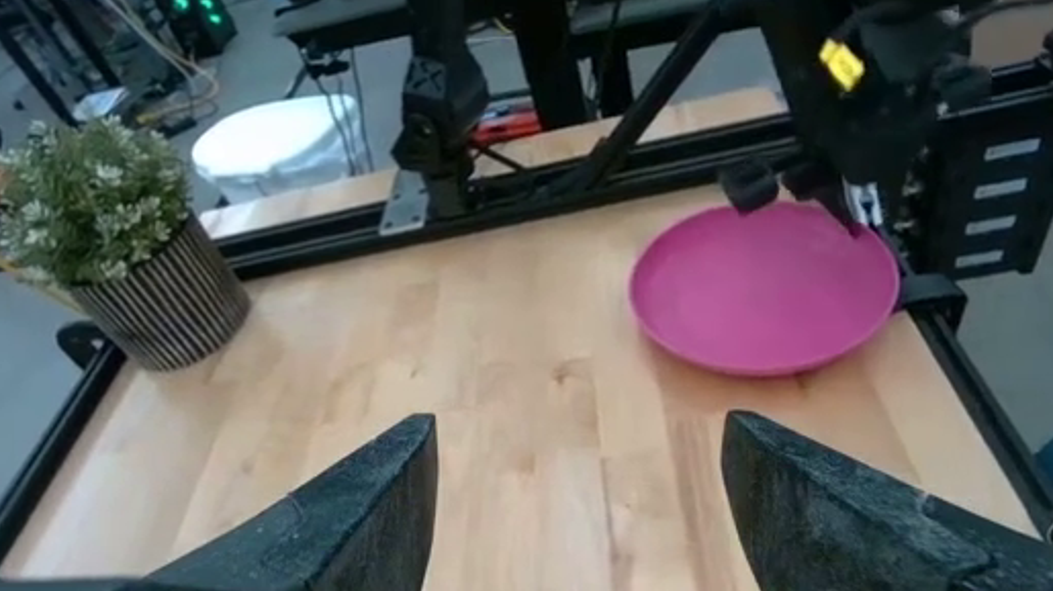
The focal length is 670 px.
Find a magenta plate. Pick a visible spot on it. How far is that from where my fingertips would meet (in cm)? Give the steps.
Where the fingertips would meet: at (584, 451), depth ≈ 11.0 cm
Magenta plate: at (763, 291), depth ≈ 53.7 cm
Ahead = object depth - fingertip depth = 53.7 - 11.0 = 42.7 cm
Right of the fingertips ≈ 18.5 cm
Down from the fingertips ≈ -5.5 cm
Total distance = √(ahead² + right² + down²) = √(42.7² + 18.5² + (-5.5)²) = 46.9 cm
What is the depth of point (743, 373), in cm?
47.1
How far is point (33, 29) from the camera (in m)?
3.884
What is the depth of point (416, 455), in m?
0.089
